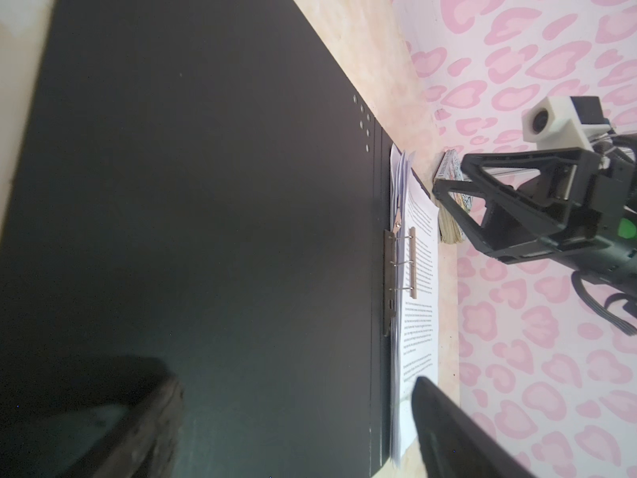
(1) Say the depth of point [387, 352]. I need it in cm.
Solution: Roughly 27.7 centimeters
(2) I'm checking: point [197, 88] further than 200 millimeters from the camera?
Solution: No
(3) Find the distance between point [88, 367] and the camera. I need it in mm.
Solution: Roughly 73 millimeters
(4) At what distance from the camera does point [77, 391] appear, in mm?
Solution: Roughly 70 millimeters
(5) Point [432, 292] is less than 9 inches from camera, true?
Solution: No
